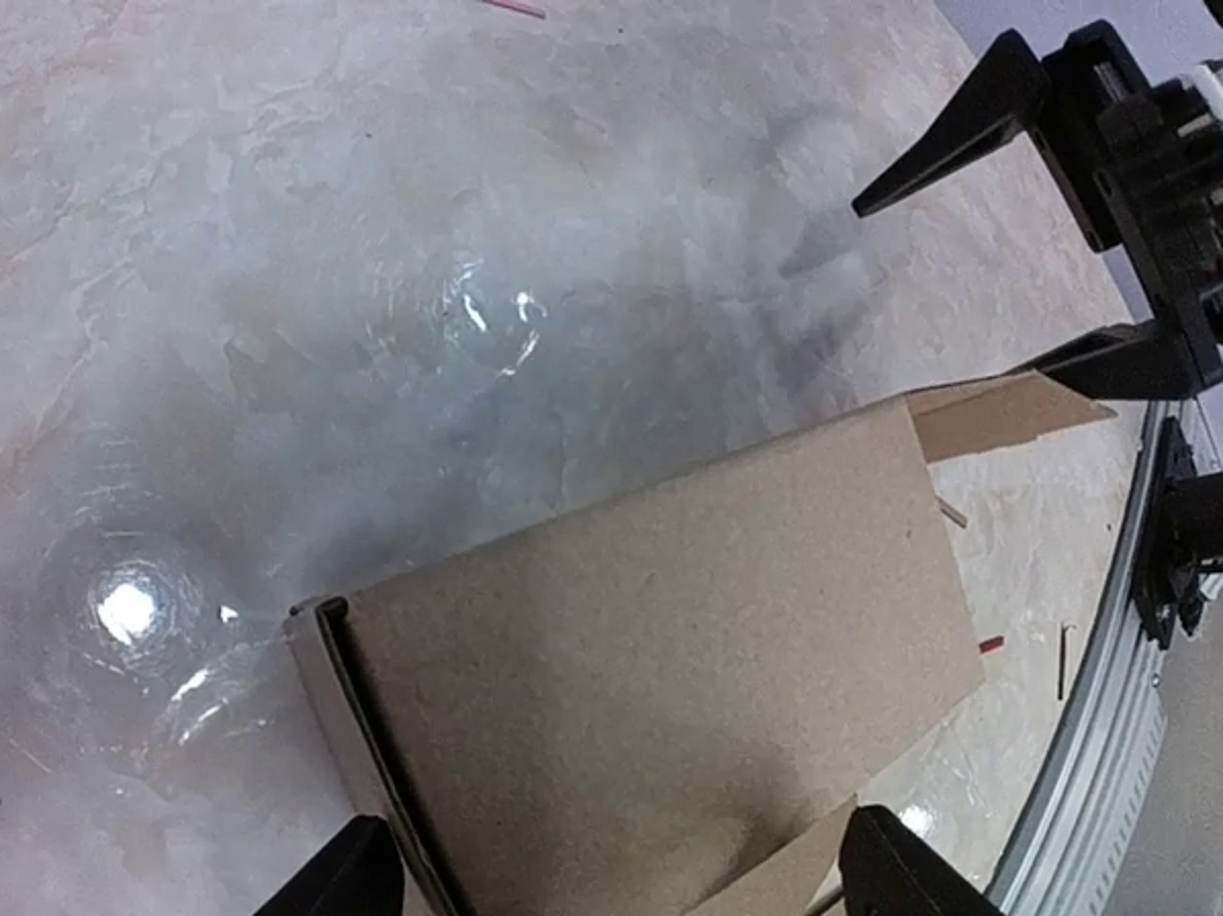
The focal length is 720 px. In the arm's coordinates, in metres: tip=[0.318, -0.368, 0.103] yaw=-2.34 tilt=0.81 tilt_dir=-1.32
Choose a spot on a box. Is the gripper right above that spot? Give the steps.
Box: at (614, 720)
Spot straight below the gripper: (618, 849)
Offset right in the picture ~ -0.005 m
Offset up in the picture ~ 0.020 m
Picture right, in the arm's axes = (cos(yaw), sin(yaw)) = (cos(-2.34), sin(-2.34)) = (-0.696, -0.718)
Picture up, in the arm's axes = (-sin(yaw), cos(yaw)) = (0.718, -0.696)
Move = offset right * picture right + offset up * picture up = -0.005 * (-0.696, -0.718) + 0.020 * (0.718, -0.696) = (0.018, -0.010) m
Target = tip + move = (0.318, -0.368) + (0.018, -0.010) = (0.336, -0.378) m
Length of the move = sqrt(0.018**2 + (-0.010)**2) = 0.021 m
Lined up (within 0.02 m)? 0.021 >= 0.02, so no
